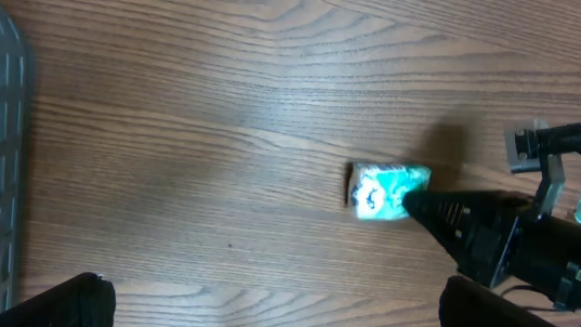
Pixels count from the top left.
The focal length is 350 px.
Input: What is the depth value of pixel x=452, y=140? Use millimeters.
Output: The camera is 372 millimeters from pixel x=452, y=140.
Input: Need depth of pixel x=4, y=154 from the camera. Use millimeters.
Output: Close to 244 millimeters.
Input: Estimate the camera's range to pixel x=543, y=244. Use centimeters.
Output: Pixel x=543, y=244 sits about 26.2 centimeters away.
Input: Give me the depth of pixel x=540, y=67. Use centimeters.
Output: Looks like 37.7 centimeters.
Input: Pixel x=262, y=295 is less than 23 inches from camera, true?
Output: Yes
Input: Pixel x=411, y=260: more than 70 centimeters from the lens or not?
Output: No
